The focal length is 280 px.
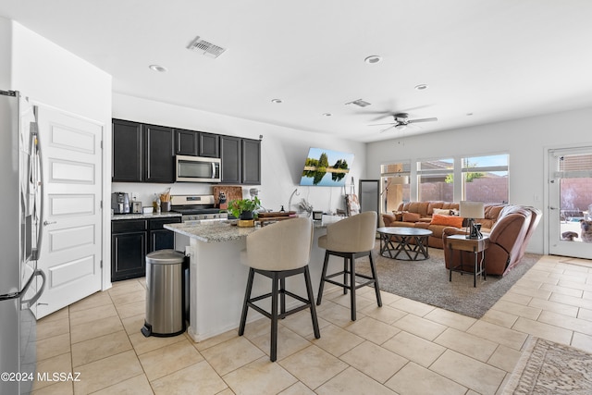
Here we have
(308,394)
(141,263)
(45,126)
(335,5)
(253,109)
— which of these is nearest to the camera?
(308,394)

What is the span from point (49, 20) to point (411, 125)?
617cm

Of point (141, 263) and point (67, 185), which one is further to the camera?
point (141, 263)

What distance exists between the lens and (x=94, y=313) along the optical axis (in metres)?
2.94

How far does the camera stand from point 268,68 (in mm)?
3486

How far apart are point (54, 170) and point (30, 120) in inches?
59.8

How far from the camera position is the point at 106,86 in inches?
142

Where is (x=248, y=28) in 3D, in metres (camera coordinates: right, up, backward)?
(-0.44, 1.57, -2.62)

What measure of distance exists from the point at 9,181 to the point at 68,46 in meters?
2.28

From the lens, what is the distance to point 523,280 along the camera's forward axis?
3.98m

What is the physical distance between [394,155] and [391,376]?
6962mm

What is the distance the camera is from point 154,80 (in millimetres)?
3846

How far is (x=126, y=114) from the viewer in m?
4.43

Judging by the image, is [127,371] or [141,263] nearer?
[127,371]

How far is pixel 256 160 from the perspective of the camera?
19.0ft

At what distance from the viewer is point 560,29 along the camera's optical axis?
263 cm

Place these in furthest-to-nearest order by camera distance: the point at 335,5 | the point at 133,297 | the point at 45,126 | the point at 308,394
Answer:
the point at 133,297 > the point at 45,126 > the point at 335,5 > the point at 308,394

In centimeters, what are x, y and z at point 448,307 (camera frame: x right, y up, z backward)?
(165, -119, -305)

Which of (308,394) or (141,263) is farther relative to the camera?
(141,263)

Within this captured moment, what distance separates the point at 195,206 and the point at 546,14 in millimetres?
5115

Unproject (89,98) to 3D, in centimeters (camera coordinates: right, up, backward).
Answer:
(-244, 117, -334)

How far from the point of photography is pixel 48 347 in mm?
2299

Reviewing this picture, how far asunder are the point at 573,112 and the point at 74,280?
836 centimetres
